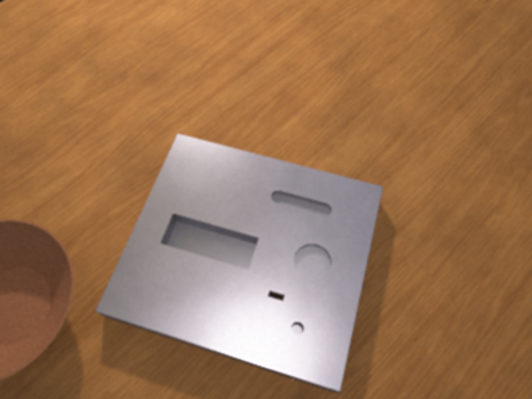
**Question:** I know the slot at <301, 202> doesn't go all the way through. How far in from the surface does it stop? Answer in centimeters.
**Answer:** 0.5

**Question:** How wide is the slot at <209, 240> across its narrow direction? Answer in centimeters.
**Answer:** 2.6

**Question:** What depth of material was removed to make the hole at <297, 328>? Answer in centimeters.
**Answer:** 1.3

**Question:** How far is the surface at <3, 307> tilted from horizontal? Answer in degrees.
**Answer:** 0

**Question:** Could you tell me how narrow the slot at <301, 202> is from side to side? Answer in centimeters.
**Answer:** 1.1

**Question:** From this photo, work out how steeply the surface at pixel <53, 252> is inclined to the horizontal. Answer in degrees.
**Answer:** 48

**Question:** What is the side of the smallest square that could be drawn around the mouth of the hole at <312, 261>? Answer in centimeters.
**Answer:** 2.7

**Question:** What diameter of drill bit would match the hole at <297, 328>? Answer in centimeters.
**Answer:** 0.9

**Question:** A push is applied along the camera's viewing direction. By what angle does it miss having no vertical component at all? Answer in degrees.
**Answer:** 64

